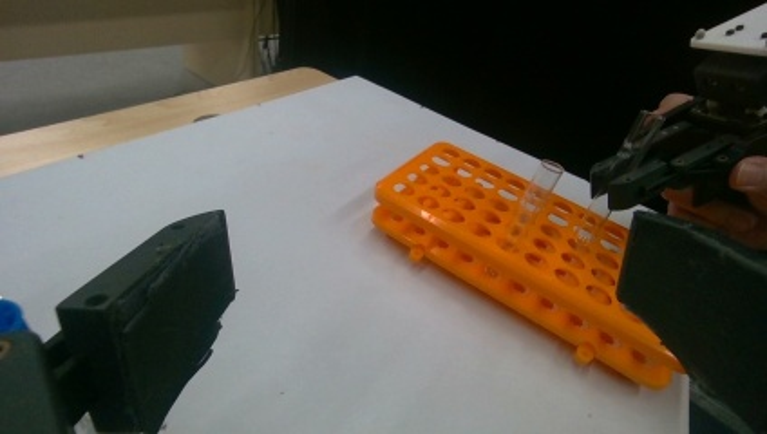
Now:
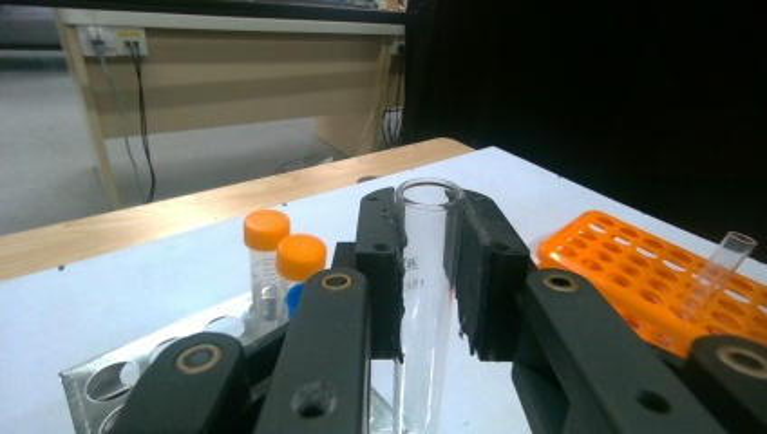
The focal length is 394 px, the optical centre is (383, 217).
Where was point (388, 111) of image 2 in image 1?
[266, 38]
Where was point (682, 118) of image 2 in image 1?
[545, 44]
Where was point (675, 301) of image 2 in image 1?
[502, 231]
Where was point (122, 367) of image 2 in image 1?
out of view
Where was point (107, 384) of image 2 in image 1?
out of view
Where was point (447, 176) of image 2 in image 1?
[299, 110]
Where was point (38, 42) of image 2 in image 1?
out of view
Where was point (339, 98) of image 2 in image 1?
[203, 22]
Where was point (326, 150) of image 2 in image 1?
[199, 85]
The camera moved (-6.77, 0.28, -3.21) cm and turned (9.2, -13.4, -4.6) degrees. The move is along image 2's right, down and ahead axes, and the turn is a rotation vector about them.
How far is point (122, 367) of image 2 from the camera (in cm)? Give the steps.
In image 1: out of view, so can't triangulate
Depth ≈ 16.6 cm
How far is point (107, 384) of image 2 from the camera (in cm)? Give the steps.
In image 1: out of view, so can't triangulate
Depth ≈ 16.0 cm
